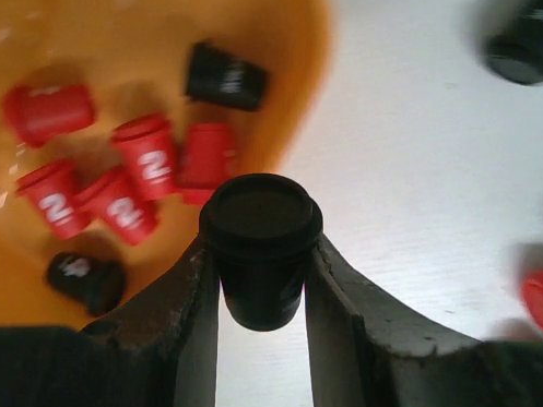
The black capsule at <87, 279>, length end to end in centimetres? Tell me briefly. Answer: Estimated 4.7 cm.
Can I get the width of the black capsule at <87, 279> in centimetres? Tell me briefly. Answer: roughly 2.6 cm
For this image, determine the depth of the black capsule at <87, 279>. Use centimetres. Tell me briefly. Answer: Roughly 25.2 cm from the viewpoint.
